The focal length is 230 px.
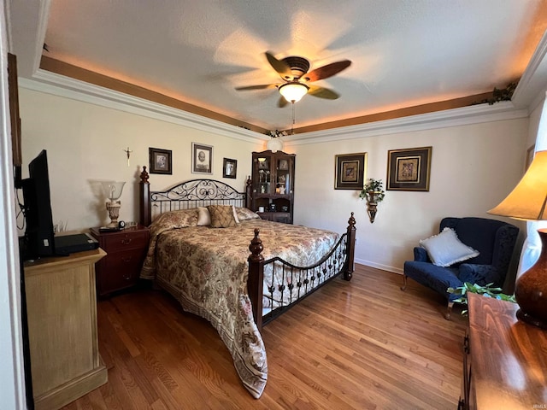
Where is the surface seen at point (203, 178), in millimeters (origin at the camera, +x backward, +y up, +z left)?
(-4125, 481, 1245)

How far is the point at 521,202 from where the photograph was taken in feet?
3.18

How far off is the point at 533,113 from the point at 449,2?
201 cm

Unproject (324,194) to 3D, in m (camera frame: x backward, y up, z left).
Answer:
(-4.67, 0.22, -1.03)

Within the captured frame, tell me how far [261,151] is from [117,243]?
3275mm

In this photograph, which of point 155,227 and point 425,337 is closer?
point 425,337

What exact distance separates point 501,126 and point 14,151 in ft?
15.6

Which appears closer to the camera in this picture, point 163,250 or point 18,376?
point 18,376

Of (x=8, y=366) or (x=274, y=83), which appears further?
(x=274, y=83)

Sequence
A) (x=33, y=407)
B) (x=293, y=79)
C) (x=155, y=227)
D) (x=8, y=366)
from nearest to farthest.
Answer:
1. (x=8, y=366)
2. (x=33, y=407)
3. (x=293, y=79)
4. (x=155, y=227)

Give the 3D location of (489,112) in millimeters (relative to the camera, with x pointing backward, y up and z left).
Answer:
(-2963, 1191, -2771)

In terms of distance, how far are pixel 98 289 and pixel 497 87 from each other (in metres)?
5.41

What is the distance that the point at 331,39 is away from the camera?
6.73ft

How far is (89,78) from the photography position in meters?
2.80

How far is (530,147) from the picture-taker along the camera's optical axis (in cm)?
260

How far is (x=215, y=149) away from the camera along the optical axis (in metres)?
4.23

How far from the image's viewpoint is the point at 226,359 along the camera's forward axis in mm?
1878

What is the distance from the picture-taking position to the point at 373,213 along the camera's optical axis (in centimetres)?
402

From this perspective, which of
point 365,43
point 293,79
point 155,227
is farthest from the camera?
point 155,227

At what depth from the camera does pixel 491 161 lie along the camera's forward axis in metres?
3.06

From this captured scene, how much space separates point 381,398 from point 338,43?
112 inches

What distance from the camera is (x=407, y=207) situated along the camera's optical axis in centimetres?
374

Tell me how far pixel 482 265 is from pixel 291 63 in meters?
3.07
